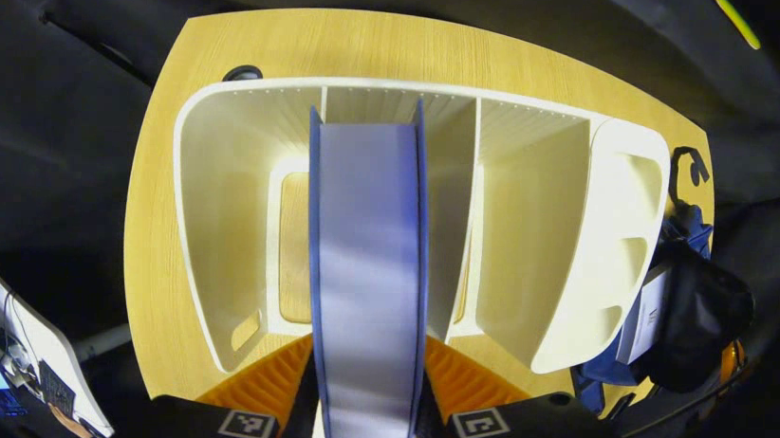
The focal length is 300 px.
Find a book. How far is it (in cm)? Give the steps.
Position in the image: (368, 286)
Opposite edges: (310, 288), (427, 288)
Apparent size = 427 - 310 = 117 px
Actual size ≈ 3.9 cm
Distance from the camera = focal length · actual size / apparent size = 300 · 3.9 / 117 = 10.0 cm
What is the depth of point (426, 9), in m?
0.31
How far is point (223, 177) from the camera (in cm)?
19.9
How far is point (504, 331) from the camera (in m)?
0.24
